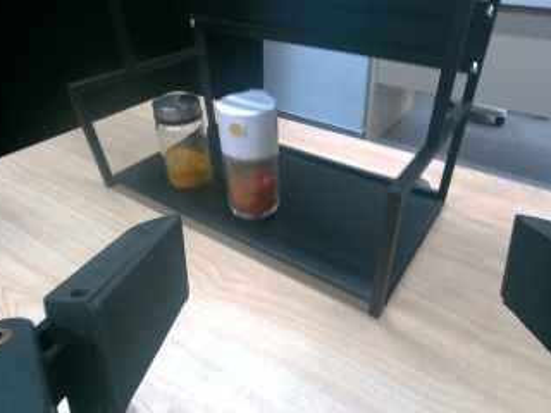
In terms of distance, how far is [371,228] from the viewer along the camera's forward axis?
398 millimetres

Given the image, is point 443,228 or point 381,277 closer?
point 381,277

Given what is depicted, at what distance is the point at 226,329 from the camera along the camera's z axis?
0.32 meters

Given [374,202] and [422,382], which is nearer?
[422,382]

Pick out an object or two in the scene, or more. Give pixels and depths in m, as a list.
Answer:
- red jar [250,155]: 0.364 m
- yellow jar [181,143]: 0.444 m

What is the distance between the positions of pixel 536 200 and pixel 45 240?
57.2 centimetres

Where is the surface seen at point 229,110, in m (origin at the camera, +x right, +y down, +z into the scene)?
(-0.040, -0.087, 0.345)

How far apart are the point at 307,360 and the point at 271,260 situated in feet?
0.38

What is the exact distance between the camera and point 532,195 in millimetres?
440

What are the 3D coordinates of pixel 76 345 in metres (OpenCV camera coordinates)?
(-0.032, 0.023, 0.064)

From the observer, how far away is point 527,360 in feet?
0.90

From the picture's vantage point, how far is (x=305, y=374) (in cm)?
28.1

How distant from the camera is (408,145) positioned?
6.178 ft

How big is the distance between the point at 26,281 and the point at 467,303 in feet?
1.36

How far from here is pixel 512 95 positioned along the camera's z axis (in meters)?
1.25

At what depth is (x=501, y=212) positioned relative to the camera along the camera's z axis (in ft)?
1.37

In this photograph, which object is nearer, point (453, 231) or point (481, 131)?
point (453, 231)

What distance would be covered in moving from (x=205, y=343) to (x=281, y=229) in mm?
142
